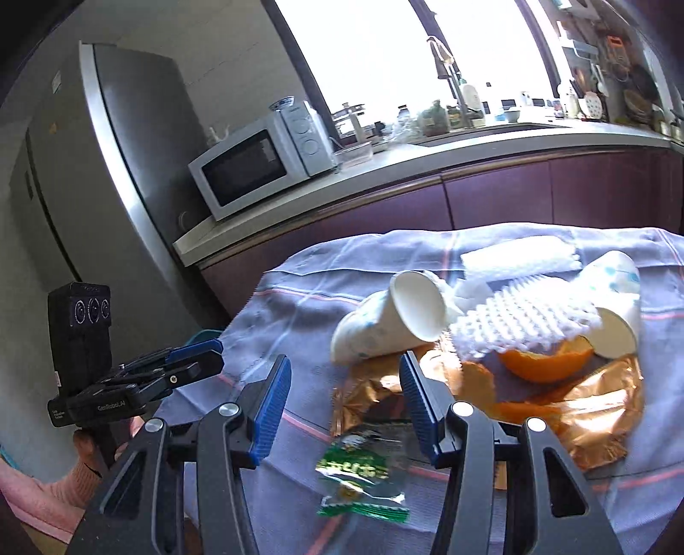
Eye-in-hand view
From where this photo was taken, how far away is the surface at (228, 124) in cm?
85.3

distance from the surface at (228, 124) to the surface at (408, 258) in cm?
102.6

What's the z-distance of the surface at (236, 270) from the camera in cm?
71.2

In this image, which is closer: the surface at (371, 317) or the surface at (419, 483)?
surface at (419, 483)

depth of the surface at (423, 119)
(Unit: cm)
84.9

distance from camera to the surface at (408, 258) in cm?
32.5

